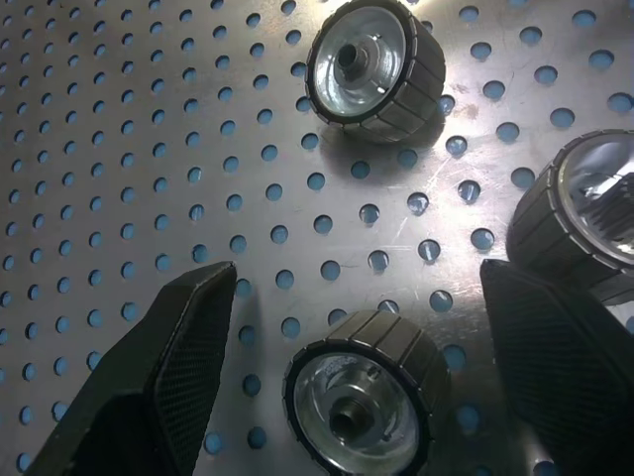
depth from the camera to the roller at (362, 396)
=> Estimated at 8.7 centimeters.
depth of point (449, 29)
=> Estimated at 12.9 centimeters.
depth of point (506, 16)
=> Estimated at 12.4 centimeters.
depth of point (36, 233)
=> Estimated at 16.7 centimeters.
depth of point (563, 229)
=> Estimated at 8.1 centimeters.
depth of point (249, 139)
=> Estimated at 14.3 centimeters.
